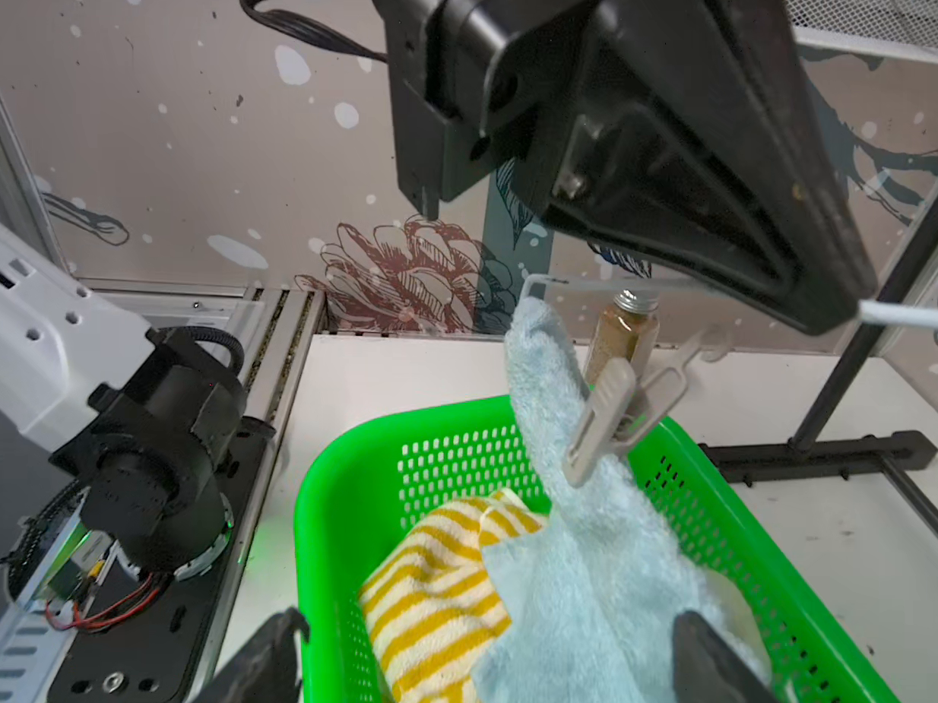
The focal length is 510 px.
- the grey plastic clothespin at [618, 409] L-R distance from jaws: right 4.7 centimetres
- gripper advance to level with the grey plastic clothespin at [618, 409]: 9.5 centimetres
